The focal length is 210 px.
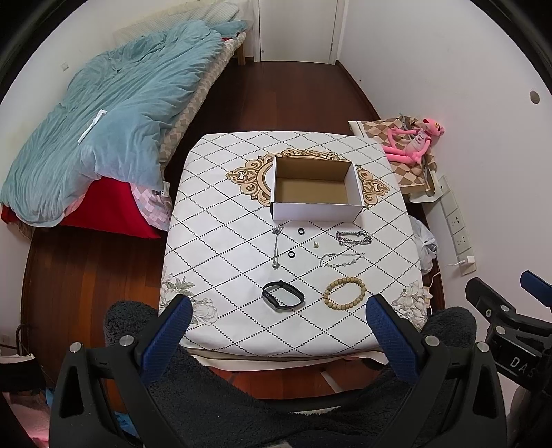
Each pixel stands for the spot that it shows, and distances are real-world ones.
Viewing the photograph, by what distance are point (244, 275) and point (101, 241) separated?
1.046 meters

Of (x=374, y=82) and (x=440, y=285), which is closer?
(x=440, y=285)

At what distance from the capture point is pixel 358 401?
0.276 m

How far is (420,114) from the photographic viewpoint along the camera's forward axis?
78.9 centimetres

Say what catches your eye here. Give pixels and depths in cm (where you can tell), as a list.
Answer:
- empty box (316,211): 41.3 cm
- black band (283,295)

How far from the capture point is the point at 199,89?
74.3 cm

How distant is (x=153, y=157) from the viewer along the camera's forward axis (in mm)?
462

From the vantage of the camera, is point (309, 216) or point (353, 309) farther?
point (309, 216)

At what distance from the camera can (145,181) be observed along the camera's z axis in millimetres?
473

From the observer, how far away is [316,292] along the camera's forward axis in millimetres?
388

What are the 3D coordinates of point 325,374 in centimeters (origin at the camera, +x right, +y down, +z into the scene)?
(17.5, 51.1, 63.7)

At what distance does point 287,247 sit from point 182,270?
0.727ft

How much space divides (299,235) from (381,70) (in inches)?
58.12

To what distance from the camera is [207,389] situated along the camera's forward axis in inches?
10.51

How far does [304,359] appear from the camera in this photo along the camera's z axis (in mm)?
355

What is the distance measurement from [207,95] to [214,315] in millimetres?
1786

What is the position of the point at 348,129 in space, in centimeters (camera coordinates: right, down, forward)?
(49.4, -72.4, 127.5)
